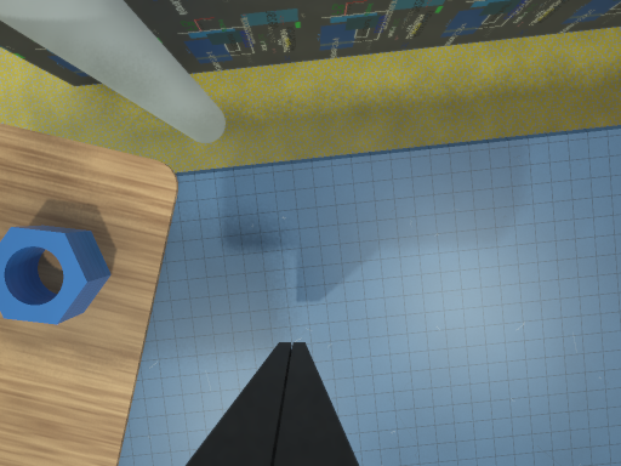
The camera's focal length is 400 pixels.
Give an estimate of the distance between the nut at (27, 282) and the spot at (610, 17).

109 cm

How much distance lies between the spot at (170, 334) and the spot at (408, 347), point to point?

11 cm

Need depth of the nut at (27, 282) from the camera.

18 cm

